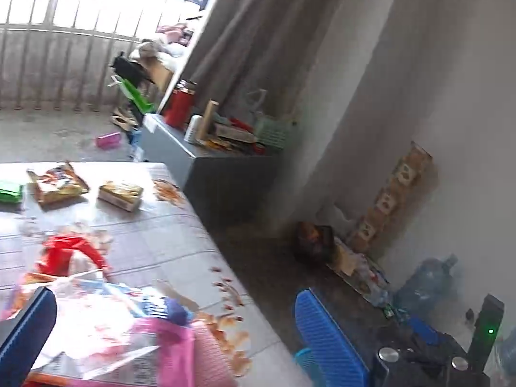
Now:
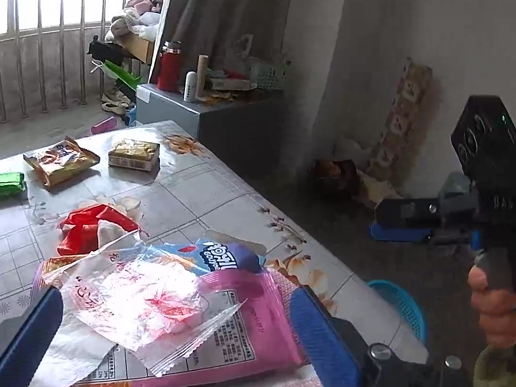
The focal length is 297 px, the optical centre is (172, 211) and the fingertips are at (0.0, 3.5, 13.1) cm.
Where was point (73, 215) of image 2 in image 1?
[55, 240]
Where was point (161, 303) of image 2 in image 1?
[101, 330]
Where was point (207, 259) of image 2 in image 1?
[145, 306]
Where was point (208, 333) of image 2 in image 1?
[128, 360]
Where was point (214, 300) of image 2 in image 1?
[140, 339]
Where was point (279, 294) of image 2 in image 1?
[193, 346]
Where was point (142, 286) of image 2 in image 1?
[92, 314]
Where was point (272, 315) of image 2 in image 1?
[182, 359]
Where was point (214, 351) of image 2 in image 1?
[130, 373]
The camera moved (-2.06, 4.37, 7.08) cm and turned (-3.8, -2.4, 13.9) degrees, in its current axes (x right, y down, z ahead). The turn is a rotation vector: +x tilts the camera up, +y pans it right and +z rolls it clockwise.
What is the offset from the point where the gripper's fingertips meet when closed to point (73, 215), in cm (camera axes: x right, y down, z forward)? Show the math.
In image 1: (55, 240)
Lens distortion: too large to triangulate
Depth by eye ~ 33.0 cm
Right of the camera ~ -11.5 cm
Down from the camera ~ 0.5 cm
From the fingertips = (right, down, depth) - fingertips = (-11.5, 0.5, 33.0) - (0.0, 3.5, 13.1) = (-11.5, -3.0, 19.9) cm
Is that point where the fingertips would close? no
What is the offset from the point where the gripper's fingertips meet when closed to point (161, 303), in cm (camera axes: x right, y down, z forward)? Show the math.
In image 1: (101, 330)
Lens distortion: too large to triangulate
Depth by eye ~ 20.1 cm
Right of the camera ~ -0.8 cm
Down from the camera ~ 6.5 cm
From the fingertips = (right, down, depth) - fingertips = (-0.8, 6.5, 20.1) - (0.0, 3.5, 13.1) = (-0.8, 3.0, 7.0) cm
Is that point where the fingertips would close? no
